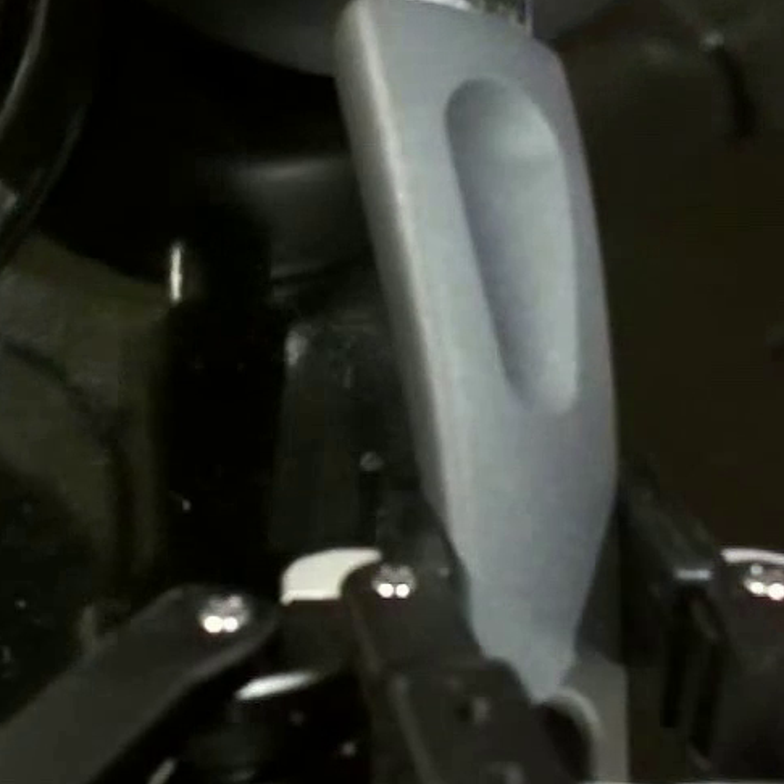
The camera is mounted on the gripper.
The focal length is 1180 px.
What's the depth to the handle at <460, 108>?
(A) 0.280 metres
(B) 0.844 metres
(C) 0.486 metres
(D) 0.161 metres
D
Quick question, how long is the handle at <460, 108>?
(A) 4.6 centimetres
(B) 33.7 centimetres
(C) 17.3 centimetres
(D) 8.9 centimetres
D
